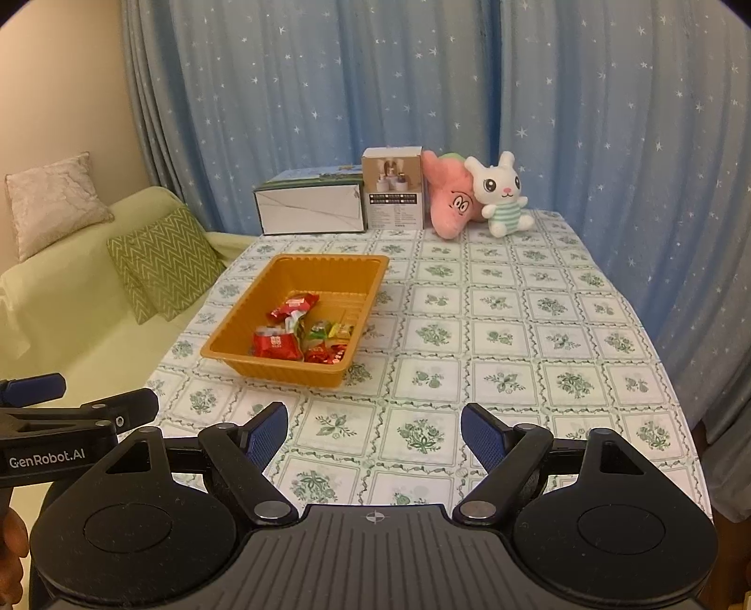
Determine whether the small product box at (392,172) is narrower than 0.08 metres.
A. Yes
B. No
B. No
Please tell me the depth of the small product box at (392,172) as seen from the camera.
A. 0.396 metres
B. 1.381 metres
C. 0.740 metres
C. 0.740 metres
